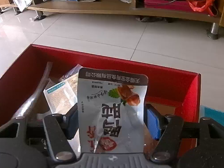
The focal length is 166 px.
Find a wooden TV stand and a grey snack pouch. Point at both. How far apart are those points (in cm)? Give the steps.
Wooden TV stand: pixel (88, 7), depth ≈ 81.5 cm
Grey snack pouch: pixel (111, 110), depth ≈ 12.9 cm
Gap across the image ≈ 37.2 cm
Depth gap = 81.5 - 12.9 = 68.6 cm
Total distance = √(gap across the image² + depth gap²) = √(37.2² + 68.6²) = 78.0 cm
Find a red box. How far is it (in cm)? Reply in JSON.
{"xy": [173, 87], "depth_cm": 21.5}
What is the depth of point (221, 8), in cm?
57.4
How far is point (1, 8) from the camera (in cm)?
138.2
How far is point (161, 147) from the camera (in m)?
0.063
